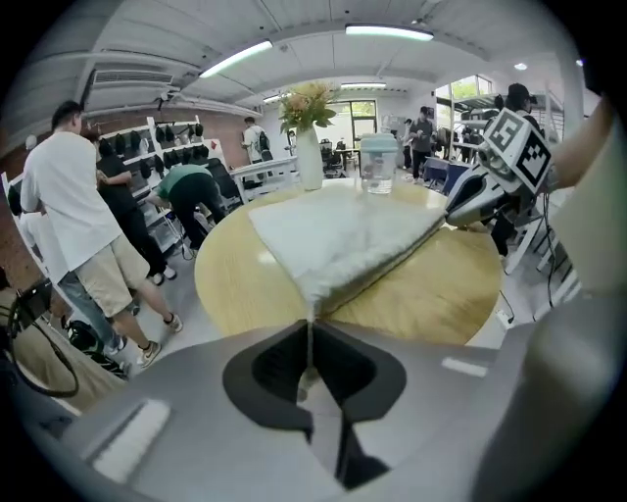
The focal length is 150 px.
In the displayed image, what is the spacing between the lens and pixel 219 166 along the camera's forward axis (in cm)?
251.3

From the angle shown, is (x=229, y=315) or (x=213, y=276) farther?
(x=213, y=276)

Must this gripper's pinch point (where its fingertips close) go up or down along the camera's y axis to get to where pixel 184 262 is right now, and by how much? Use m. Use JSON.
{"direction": "down", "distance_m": 0.139}

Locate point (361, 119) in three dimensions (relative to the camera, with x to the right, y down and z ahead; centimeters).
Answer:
(173.7, -468.2, 422.3)

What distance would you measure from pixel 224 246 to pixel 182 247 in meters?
2.441

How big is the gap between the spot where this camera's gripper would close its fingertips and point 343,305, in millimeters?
37

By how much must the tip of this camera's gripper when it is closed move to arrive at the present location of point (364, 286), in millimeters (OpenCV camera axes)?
(48, -12, 42)

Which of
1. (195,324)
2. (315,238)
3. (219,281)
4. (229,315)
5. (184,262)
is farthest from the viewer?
(184,262)

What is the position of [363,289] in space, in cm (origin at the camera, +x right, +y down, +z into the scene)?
(5.5, 4.4, 15.2)

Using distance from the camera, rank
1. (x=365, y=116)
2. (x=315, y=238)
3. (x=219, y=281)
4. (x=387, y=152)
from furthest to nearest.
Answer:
(x=365, y=116), (x=387, y=152), (x=315, y=238), (x=219, y=281)

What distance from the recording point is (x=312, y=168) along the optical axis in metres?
0.425

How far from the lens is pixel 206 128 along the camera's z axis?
274.9cm

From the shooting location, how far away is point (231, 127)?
355.7 cm

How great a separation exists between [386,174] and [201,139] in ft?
11.581

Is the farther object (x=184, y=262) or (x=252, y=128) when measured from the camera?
(x=252, y=128)

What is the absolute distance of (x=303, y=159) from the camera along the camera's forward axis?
0.410 metres

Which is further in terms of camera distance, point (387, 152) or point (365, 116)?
point (365, 116)

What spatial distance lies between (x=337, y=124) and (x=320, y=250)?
6189mm

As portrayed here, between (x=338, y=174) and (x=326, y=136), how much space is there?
265.4 cm

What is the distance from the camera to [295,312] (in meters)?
0.134

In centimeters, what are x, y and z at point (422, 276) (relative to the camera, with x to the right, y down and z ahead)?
(12.6, 3.3, 14.6)

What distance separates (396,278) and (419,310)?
45 mm

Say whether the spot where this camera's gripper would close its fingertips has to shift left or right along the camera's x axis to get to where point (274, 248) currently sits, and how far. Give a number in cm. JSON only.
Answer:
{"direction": "left", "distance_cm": 6.4}

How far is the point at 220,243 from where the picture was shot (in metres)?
0.260

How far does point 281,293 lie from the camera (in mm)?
154

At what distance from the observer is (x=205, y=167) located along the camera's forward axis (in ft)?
7.586

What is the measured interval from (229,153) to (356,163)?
455.4cm
